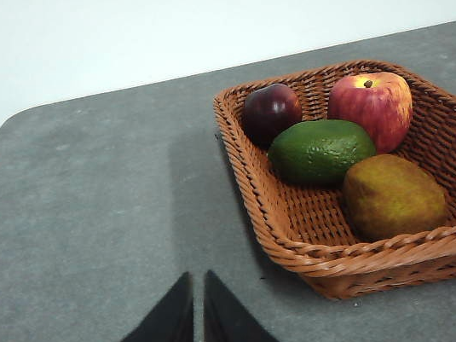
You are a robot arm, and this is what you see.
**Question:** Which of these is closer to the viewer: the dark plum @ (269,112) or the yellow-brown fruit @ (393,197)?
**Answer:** The closer one is the yellow-brown fruit.

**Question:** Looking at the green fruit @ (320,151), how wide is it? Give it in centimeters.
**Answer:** I'd say 6cm.

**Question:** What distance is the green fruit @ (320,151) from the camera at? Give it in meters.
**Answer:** Close to 0.31m.

